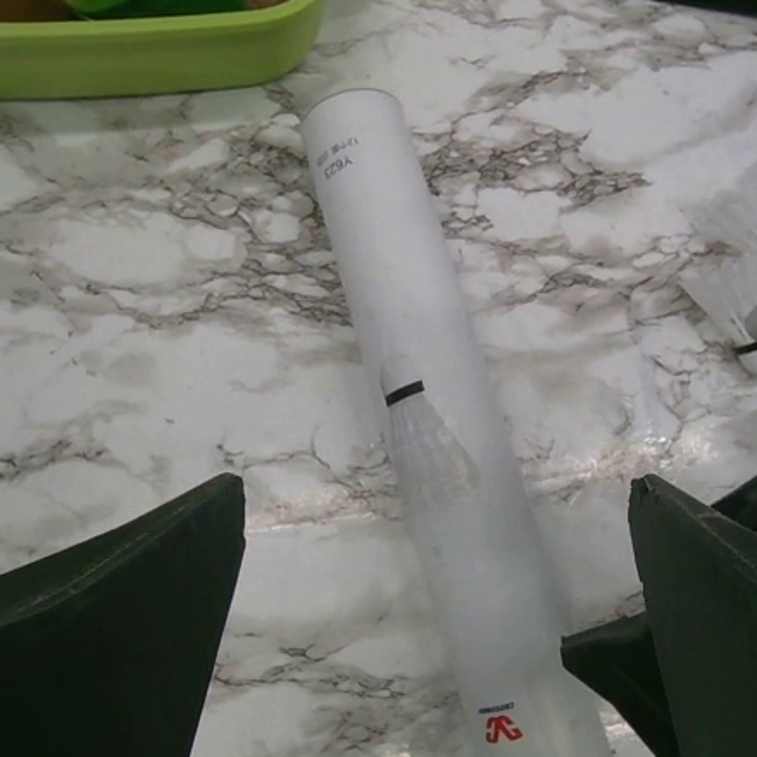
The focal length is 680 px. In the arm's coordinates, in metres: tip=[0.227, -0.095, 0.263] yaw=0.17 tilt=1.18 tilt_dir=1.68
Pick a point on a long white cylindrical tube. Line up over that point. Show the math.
Long white cylindrical tube: pixel (533, 718)
Where the gripper would land: (394, 559)
Offset right in the picture: about 0.064 m
Offset up in the picture: about -0.077 m
Picture right, in the arm's axes = (cos(yaw), sin(yaw)) = (cos(0.17), sin(0.17)) = (0.986, 0.169)
Picture up, in the arm's axes = (-sin(yaw), cos(yaw)) = (-0.169, 0.986)
Move = offset right * picture right + offset up * picture up = 0.064 * (0.986, 0.169) + (-0.077) * (-0.169, 0.986) = (0.076, -0.065) m
Goal = tip + move = (0.227, -0.095) + (0.076, -0.065) = (0.303, -0.160) m
Length of the move = sqrt(0.076^2 + (-0.065)^2) = 0.100 m
Lined up before moving (within 0.02 m)? 0.100 >= 0.02, so no
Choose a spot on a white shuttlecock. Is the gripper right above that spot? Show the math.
White shuttlecock: pixel (747, 218)
Where the gripper would land: (394, 559)
Offset right in the picture: about 0.230 m
Offset up in the picture: about 0.222 m
Picture right, in the arm's axes = (cos(yaw), sin(yaw)) = (cos(0.17), sin(0.17)) = (0.986, 0.169)
Picture up, in the arm's axes = (-sin(yaw), cos(yaw)) = (-0.169, 0.986)
Move = offset right * picture right + offset up * picture up = 0.230 * (0.986, 0.169) + 0.222 * (-0.169, 0.986) = (0.189, 0.258) m
Goal = tip + move = (0.227, -0.095) + (0.189, 0.258) = (0.416, 0.163) m
Length of the move = sqrt(0.189^2 + 0.258^2) = 0.320 m
Lined up (within 0.02 m)? 0.320 >= 0.02, so no
